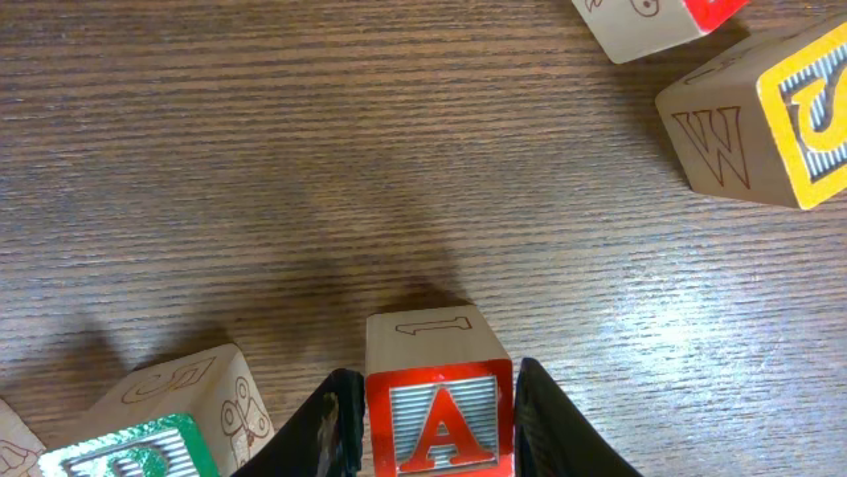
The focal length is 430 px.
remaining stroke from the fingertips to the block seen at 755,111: 17 mm.
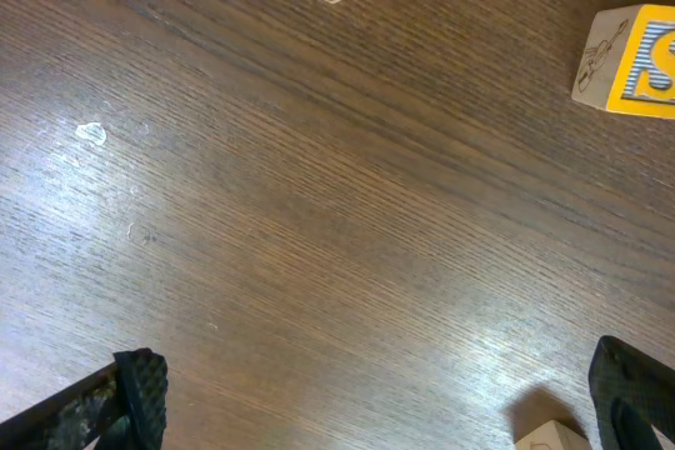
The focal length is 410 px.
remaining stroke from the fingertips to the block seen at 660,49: 58 mm.
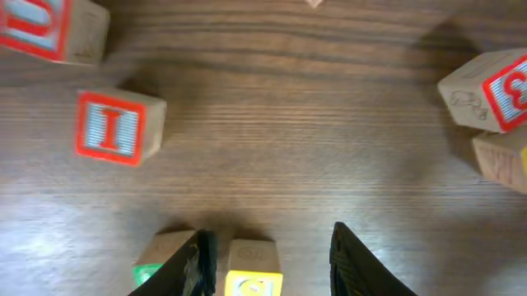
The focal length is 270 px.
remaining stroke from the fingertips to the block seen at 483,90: 54 mm.
